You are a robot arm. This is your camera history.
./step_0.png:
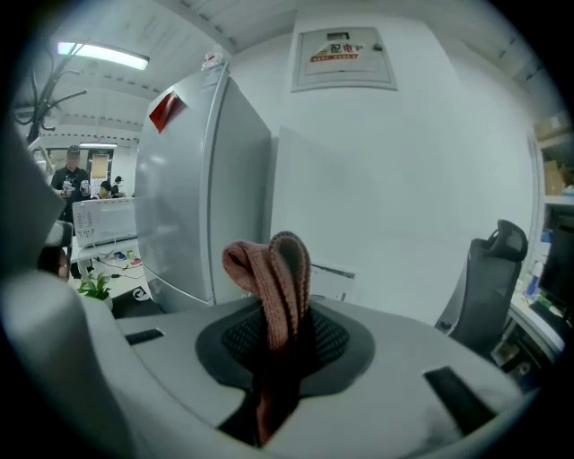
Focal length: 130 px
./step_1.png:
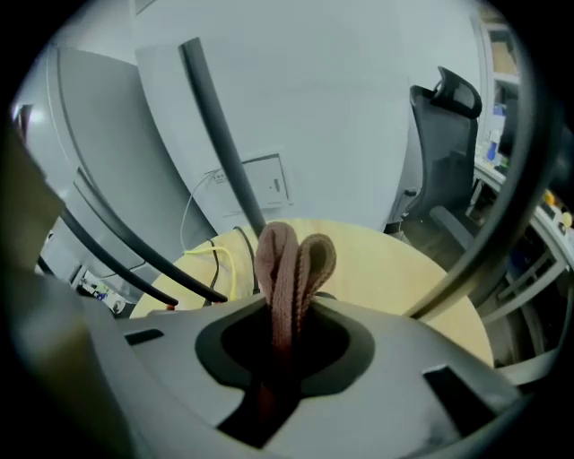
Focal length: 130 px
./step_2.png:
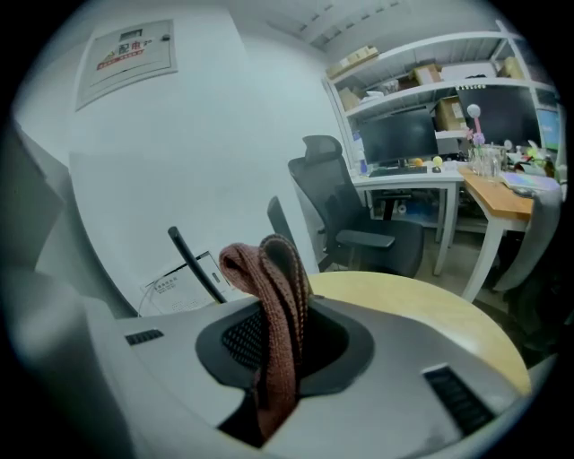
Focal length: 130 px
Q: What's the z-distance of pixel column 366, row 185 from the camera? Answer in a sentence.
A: It's about 0.877 m away.
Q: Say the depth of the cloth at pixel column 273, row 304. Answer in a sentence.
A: It's roughly 0.080 m from the lens.
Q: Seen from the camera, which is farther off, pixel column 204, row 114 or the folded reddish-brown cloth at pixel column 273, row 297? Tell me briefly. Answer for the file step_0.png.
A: Probably pixel column 204, row 114.
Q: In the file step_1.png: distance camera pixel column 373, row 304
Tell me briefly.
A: About 0.133 m from the camera.
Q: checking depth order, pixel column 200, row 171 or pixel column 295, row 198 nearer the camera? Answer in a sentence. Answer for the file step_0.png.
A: Pixel column 200, row 171 is closer to the camera.
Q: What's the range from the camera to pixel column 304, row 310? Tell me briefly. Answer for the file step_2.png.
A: Maybe 0.083 m.
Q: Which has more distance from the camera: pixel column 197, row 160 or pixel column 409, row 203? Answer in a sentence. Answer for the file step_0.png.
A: My answer is pixel column 409, row 203.
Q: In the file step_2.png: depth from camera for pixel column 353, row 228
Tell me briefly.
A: Maybe 0.868 m.
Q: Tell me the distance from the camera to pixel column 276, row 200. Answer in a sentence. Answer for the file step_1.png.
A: I'd estimate 0.501 m.
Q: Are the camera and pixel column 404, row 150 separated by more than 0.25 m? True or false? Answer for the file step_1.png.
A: true
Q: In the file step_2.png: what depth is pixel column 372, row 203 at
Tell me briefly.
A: 1.329 m from the camera.
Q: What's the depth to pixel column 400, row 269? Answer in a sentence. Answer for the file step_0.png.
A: It's 0.423 m away.
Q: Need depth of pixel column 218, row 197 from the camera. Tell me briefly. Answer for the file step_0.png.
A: Somewhere near 0.423 m.
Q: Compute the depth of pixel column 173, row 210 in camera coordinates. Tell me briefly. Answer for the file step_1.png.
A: About 0.526 m from the camera.
